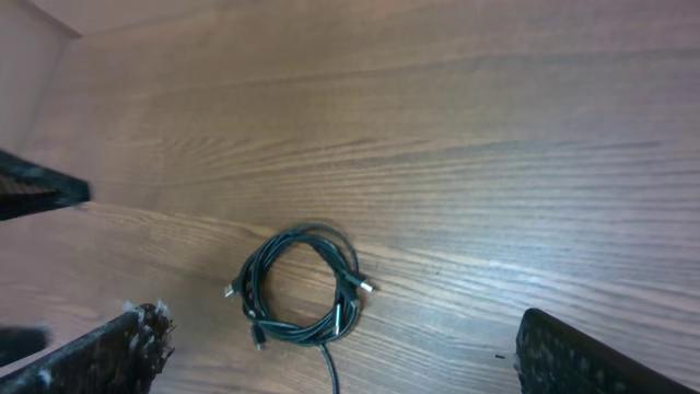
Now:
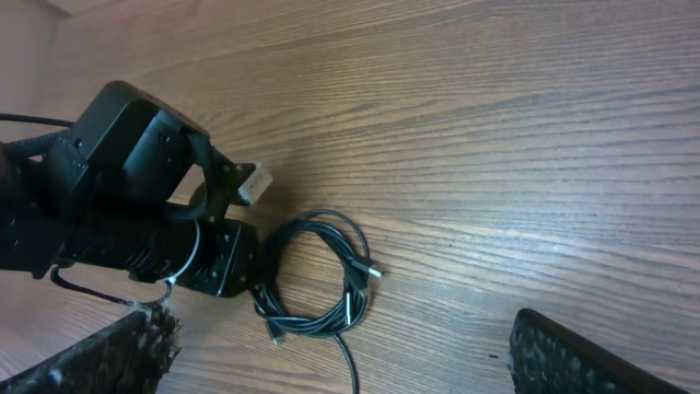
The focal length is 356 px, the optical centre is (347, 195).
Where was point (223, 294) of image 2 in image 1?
moved
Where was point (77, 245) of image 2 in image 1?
moved
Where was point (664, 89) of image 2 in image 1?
[625, 143]
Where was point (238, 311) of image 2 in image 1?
[230, 330]
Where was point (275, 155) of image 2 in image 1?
[274, 181]
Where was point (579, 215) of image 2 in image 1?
[553, 249]
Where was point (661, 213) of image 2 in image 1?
[623, 251]
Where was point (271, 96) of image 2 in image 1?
[275, 126]
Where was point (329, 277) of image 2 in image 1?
[321, 300]
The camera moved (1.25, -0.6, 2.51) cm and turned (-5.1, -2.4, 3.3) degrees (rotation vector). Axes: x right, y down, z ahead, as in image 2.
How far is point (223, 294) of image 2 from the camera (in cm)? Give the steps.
Match in image 1: it moved, so can't triangulate
Estimated depth ≈ 32.0 cm
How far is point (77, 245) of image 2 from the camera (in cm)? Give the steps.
Match in image 1: it moved, so can't triangulate
Estimated depth ≈ 22.4 cm
